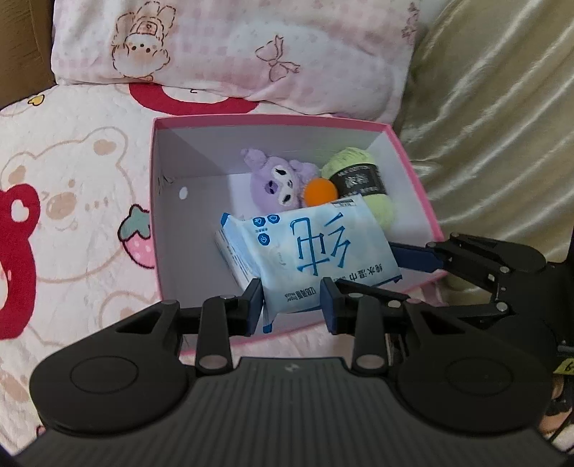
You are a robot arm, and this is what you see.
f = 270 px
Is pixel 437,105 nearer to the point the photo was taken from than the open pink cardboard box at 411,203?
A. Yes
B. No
B.
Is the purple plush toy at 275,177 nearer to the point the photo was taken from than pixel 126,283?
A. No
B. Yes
A.
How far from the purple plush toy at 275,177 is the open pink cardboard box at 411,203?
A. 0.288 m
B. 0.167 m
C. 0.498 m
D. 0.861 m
B.
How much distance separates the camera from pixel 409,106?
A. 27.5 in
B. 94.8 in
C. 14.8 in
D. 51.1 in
A.
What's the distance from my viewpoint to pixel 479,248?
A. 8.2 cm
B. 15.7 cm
B.
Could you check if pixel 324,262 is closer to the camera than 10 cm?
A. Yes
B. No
B.
